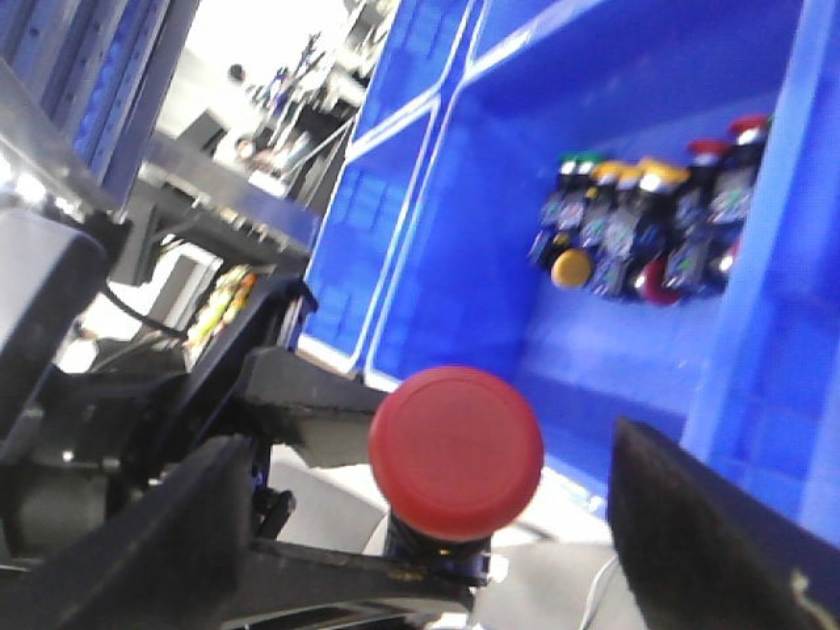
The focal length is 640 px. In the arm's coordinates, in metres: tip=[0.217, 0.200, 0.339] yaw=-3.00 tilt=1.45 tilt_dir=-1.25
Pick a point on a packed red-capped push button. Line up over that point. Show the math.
Packed red-capped push button: at (456, 440)
Where the gripper would land: (498, 505)
Gap right in the image ≈ 0.000 m
Gap up in the image ≈ 0.013 m
Image right, in the arm's axes = (cos(yaw), sin(yaw)) = (cos(-3.00), sin(-3.00)) = (-0.990, -0.141)
Image up, in the arm's axes = (-sin(yaw), cos(yaw)) = (0.141, -0.990)
Move = gap right * image right + gap up * image up = 0.000 * (-0.990, -0.141) + 0.013 * (0.141, -0.990) = (0.002, -0.013) m
Goal = tip + move = (0.217, 0.200) + (0.002, -0.013) = (0.219, 0.187) m
Distance to move = sqrt(0.002^2 + (-0.013)^2) = 0.013 m
Lined up already (within 0.02 m)? 0.013 < 0.02, so yes
